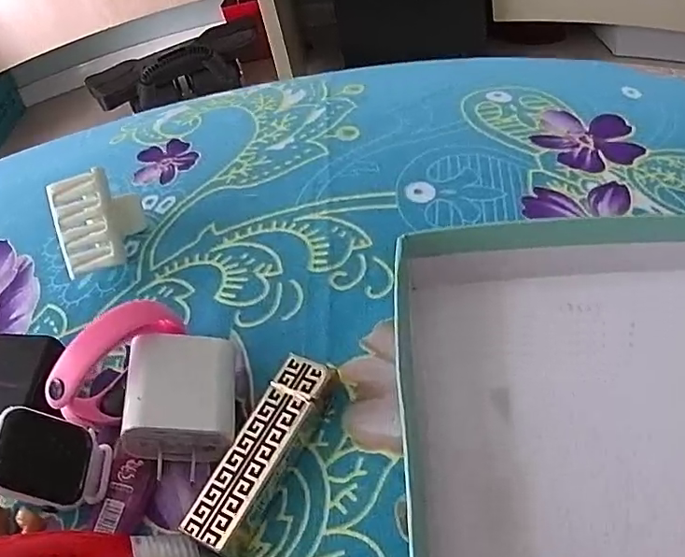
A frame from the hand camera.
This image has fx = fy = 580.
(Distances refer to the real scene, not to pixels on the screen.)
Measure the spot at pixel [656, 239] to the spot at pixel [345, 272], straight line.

141 mm

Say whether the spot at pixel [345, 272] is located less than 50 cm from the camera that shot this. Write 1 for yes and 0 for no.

1

